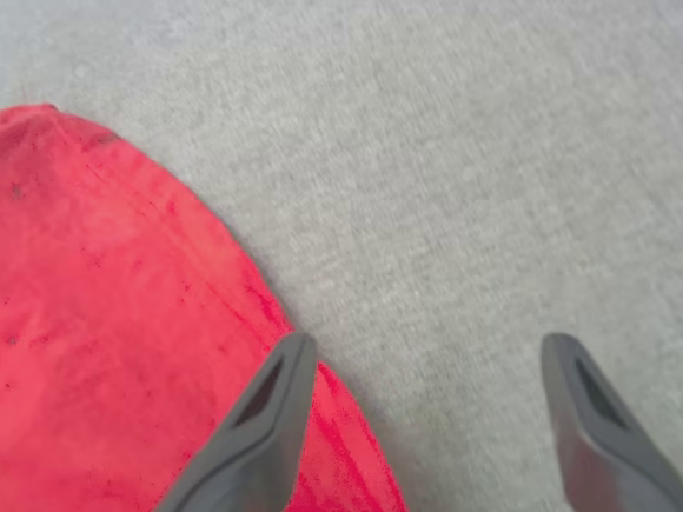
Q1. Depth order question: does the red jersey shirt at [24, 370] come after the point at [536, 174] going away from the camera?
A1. yep

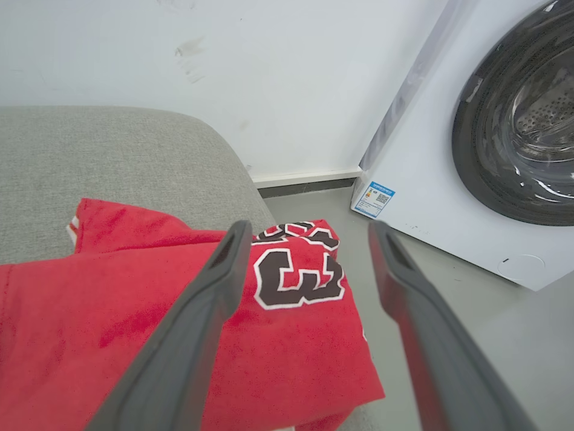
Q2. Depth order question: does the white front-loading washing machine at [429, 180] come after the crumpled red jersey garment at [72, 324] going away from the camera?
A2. yep

